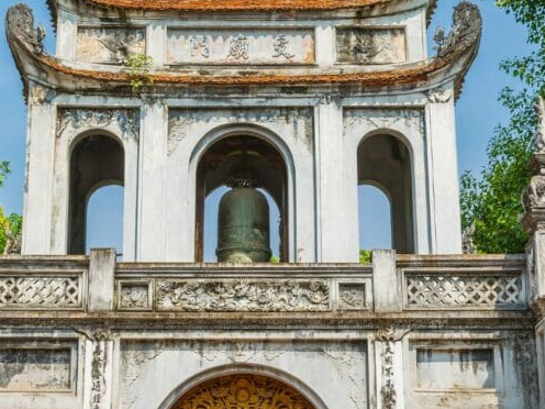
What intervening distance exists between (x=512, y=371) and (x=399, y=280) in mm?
1443

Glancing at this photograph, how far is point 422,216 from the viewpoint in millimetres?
15267

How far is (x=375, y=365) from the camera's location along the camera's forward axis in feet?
38.3

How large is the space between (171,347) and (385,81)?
18.2 ft

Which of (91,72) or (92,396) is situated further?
(91,72)

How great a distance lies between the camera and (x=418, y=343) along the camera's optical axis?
11.8 metres

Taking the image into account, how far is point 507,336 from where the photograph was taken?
11.8 m

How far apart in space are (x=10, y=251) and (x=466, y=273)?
7.45m

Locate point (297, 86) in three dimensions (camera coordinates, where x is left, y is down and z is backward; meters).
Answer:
(-0.34, -1.61, -15.46)

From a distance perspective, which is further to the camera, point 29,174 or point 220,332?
point 29,174

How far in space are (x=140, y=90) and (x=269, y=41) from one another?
2.07 m

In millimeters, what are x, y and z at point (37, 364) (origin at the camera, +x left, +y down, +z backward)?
(2400, 1633, -11674)

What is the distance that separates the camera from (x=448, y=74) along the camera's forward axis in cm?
1565

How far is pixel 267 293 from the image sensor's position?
39.0ft

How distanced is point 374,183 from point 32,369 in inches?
291

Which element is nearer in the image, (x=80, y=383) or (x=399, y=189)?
(x=80, y=383)

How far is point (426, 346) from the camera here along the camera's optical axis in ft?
38.8

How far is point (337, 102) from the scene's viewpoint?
1552cm

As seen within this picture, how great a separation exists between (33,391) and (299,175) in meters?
5.13

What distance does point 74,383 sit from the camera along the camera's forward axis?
11586mm

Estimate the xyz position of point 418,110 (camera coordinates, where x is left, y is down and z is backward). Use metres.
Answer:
(-2.01, -1.30, -15.69)
